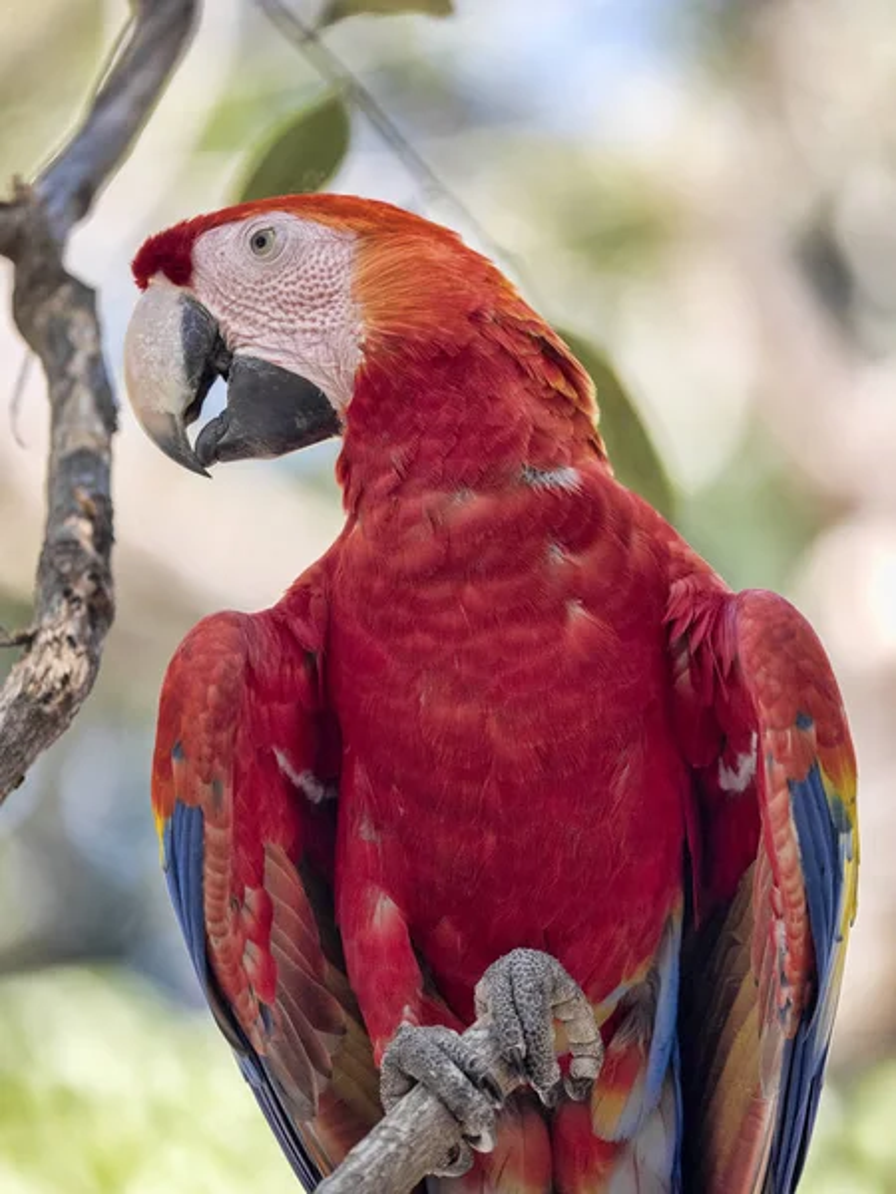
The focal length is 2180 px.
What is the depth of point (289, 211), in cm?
79.4
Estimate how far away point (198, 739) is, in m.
0.750
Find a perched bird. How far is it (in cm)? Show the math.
Pixel: (484, 737)
Opposite edges: (261, 203), (668, 1191)
Span in pixels = √((668 - 261)² + (1191 - 203)²) = 1069 px
Real span ≈ 37.0 cm
Distance = focal length · real span / span in pixels = 2180 · 37.0 / 1069 = 75.5 cm
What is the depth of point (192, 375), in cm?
79.1
